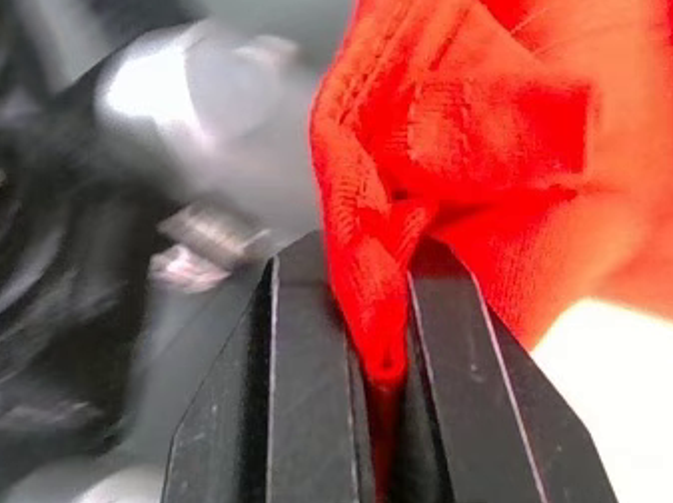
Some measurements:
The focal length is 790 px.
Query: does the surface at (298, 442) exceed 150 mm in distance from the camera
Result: No.
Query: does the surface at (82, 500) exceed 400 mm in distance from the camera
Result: No.
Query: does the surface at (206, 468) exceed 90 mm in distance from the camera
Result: No.
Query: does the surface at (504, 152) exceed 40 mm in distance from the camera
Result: Yes.
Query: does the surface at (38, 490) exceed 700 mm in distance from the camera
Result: No.
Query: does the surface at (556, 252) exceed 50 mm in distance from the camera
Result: Yes.
